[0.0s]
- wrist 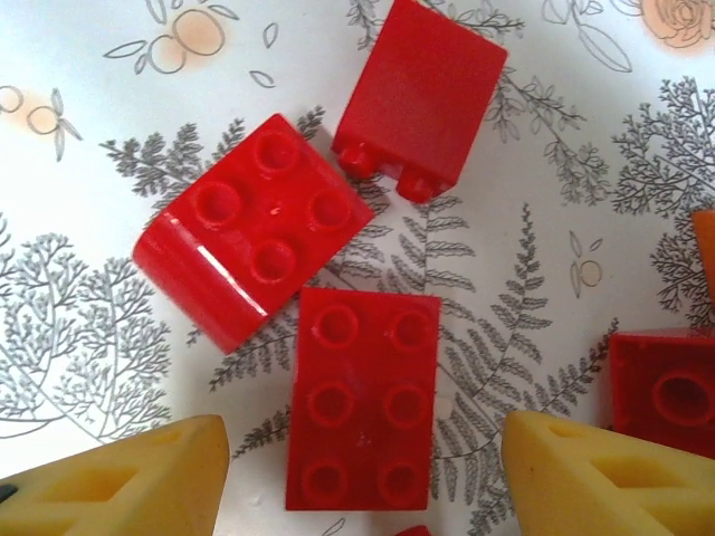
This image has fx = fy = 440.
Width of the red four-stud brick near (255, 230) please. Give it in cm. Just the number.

3.1

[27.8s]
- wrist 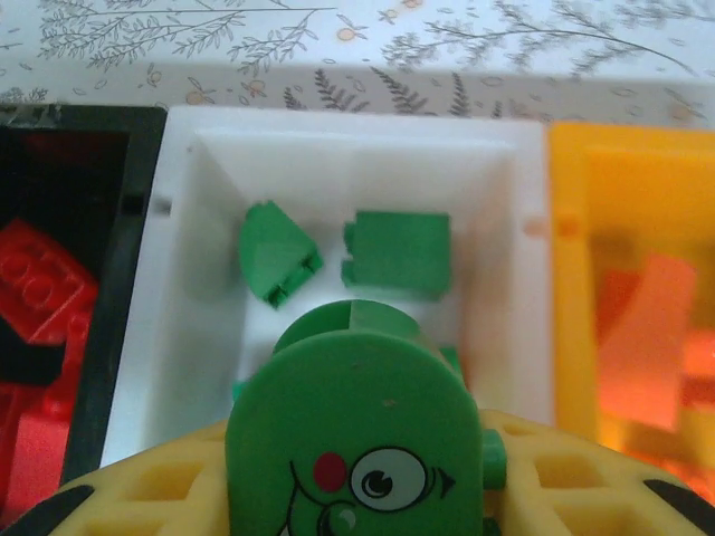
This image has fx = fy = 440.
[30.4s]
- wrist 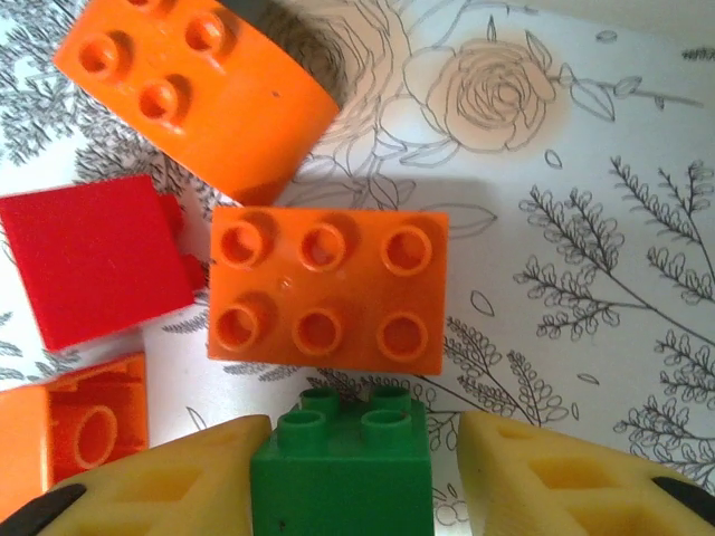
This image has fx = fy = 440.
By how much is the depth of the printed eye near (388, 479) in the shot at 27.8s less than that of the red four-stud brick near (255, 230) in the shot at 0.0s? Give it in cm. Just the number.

2.9

